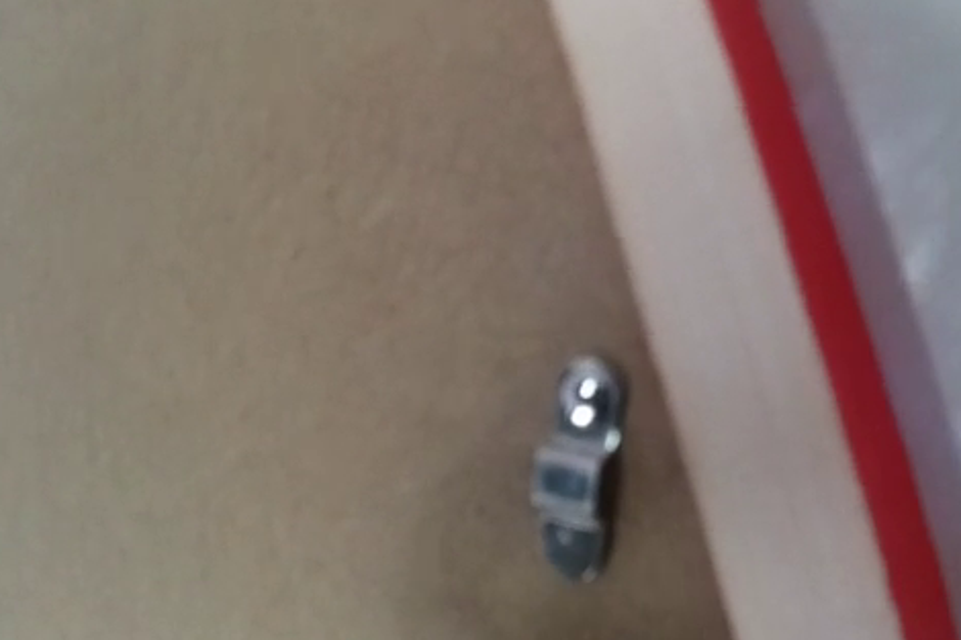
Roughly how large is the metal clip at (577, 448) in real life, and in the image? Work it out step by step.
True size ≈ 2.7 cm
Edge pixels: (563, 574), (588, 357)
Apparent size = sqrt((588 - 563)^2 + (574 - 357)^2) = 218 px
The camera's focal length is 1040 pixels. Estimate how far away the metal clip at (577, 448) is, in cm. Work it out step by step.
Distance from the camera = focal length * true size / apparent size = 1040 * 2.7 / 218 = 12.9 cm
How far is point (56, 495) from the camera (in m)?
0.185
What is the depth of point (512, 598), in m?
0.133
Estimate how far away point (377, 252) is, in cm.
14.2
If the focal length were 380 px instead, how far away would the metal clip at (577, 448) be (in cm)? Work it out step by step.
Distance from the camera = focal length * true size / apparent size = 380 * 2.7 / 218 = 4.7 cm
